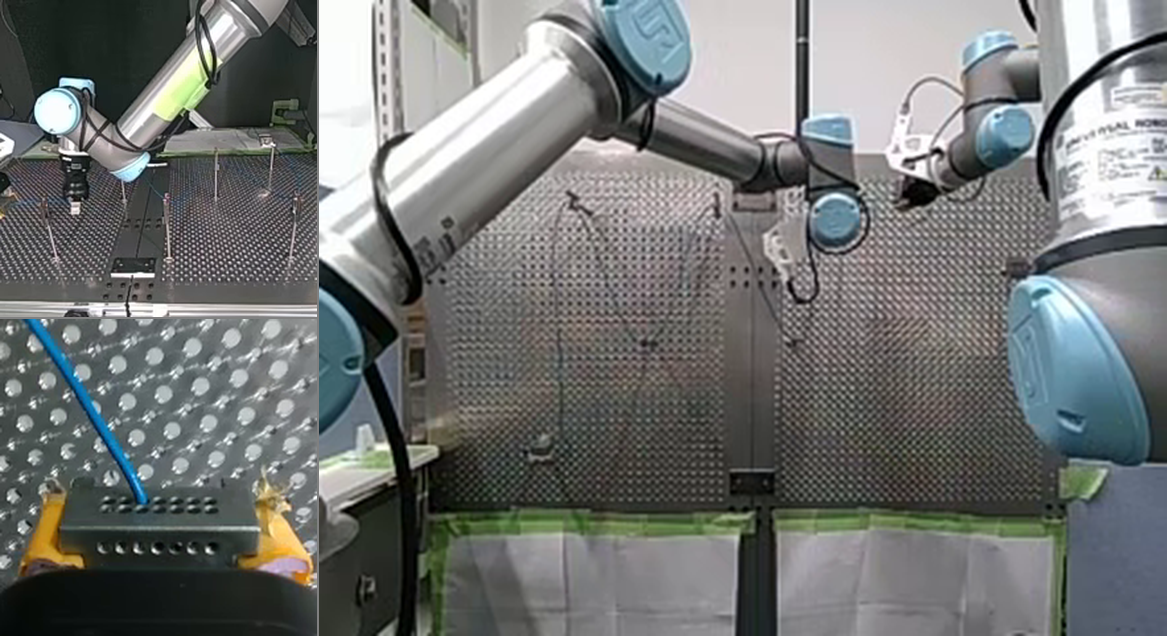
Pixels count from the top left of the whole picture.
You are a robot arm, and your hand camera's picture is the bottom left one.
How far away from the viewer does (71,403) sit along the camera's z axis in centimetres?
29.5

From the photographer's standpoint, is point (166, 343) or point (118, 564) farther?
point (166, 343)

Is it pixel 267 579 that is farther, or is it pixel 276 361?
pixel 276 361

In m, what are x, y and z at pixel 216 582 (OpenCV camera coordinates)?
(0.009, 0.017, 0.086)

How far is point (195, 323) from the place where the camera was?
0.27 metres

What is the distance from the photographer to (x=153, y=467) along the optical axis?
299mm

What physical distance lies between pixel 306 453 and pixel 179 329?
9.3 cm

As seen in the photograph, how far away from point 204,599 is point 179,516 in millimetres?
38

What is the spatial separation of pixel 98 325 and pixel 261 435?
0.10 meters

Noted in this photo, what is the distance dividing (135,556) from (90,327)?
0.626ft

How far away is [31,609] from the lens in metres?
0.08

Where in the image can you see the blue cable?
(76, 390)

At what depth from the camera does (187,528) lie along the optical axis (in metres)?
0.12

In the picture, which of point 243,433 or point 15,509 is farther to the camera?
point 15,509

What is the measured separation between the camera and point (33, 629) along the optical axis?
77mm

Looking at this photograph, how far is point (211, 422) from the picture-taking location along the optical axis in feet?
0.94

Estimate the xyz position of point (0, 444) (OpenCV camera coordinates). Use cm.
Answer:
(-9.0, -1.9, 30.8)

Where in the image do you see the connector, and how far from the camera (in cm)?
[155, 517], 11.9 cm

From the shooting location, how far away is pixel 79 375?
11.34 inches
